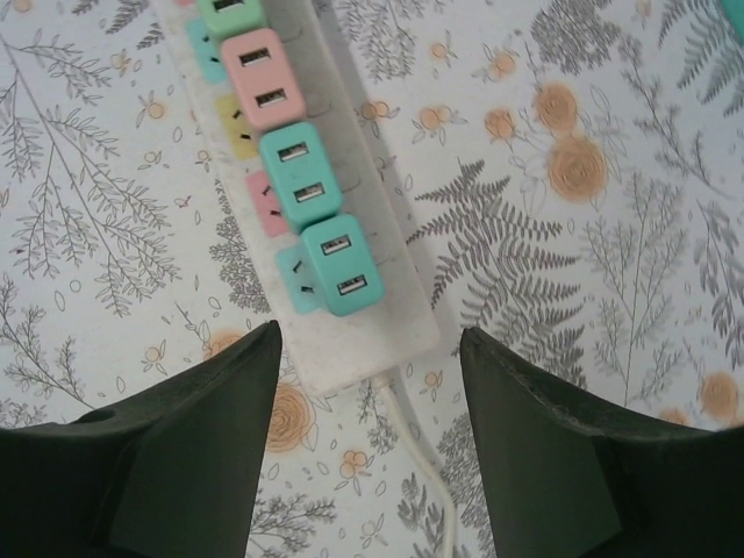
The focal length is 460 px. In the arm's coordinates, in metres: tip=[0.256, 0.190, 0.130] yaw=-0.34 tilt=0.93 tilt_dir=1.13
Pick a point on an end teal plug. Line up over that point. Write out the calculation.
End teal plug: at (340, 265)
Spot straight below the gripper: (348, 323)
Offset right in the image ≈ -0.007 m
Offset up in the image ≈ 0.026 m
Image right, in the arm's axes = (cos(yaw), sin(yaw)) = (cos(-0.34), sin(-0.34)) = (0.943, -0.333)
Image up, in the arm's axes = (-sin(yaw), cos(yaw)) = (0.333, 0.943)
Move = offset right × image right + offset up × image up = -0.007 × (0.943, -0.333) + 0.026 × (0.333, 0.943) = (0.002, 0.027) m
Goal = tip + move = (0.256, 0.190) + (0.002, 0.027) = (0.258, 0.217) m
Distance to move = √(0.002² + 0.027²) = 0.027 m
Lined up already (within 0.02 m)? 0.027 ≥ 0.02, so no
